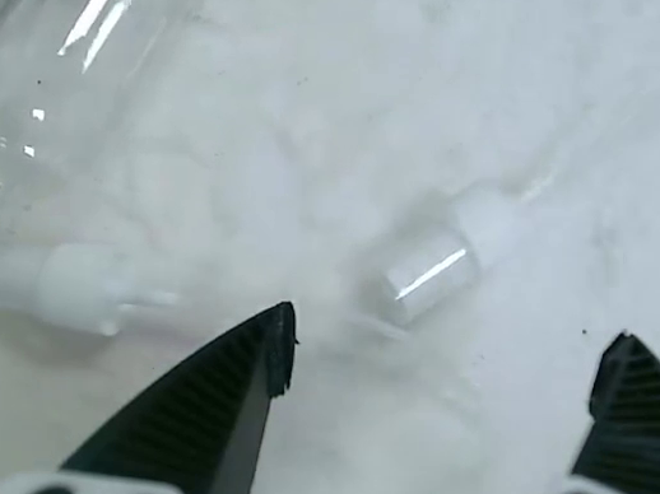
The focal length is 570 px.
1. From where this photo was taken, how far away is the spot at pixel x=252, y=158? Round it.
Roughly 7 in.
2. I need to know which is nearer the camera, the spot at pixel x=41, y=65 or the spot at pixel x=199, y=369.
The spot at pixel x=199, y=369.
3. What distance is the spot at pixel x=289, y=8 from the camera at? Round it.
Roughly 8 in.
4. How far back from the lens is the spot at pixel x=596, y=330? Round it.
Roughly 7 in.
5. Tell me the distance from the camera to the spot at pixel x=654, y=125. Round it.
Roughly 7 in.
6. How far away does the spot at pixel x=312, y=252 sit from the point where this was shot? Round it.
Roughly 7 in.
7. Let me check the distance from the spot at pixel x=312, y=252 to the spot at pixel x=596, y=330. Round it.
Roughly 3 in.
